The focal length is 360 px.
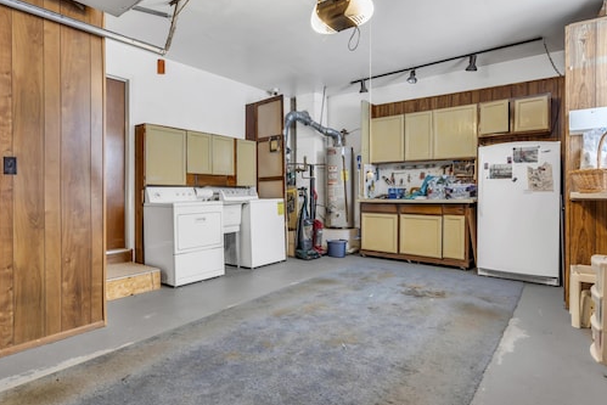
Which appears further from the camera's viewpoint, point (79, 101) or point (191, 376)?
point (79, 101)

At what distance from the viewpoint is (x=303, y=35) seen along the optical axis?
13.4 ft

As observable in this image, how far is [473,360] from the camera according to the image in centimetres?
229

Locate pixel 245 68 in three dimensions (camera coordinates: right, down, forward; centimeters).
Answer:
(-87, -197, 514)

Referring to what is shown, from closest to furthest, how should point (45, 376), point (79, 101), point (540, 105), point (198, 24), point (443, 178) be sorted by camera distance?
point (45, 376) < point (79, 101) < point (198, 24) < point (540, 105) < point (443, 178)

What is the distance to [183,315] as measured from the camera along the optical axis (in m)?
2.98

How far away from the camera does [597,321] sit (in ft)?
7.87

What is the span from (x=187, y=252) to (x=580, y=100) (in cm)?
402

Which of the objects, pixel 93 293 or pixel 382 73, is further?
pixel 382 73

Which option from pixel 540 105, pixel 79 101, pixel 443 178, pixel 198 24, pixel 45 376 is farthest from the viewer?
pixel 443 178

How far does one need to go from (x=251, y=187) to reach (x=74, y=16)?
358cm

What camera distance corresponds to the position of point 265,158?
5683mm

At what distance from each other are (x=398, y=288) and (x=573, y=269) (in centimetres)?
146

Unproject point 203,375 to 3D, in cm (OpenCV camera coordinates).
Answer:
(-56, 96, 202)

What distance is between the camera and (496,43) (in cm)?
447

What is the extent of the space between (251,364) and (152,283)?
82.7 inches

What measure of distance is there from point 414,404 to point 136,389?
1395 millimetres

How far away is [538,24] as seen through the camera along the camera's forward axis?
13.1 feet

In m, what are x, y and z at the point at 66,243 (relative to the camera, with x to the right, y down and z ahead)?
(-1.69, 0.29, 2.45)

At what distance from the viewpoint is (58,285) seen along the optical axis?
2.42m

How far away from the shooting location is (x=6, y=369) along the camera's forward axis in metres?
2.03

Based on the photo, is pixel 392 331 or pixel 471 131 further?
pixel 471 131

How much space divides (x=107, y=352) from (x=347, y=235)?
4.18 metres
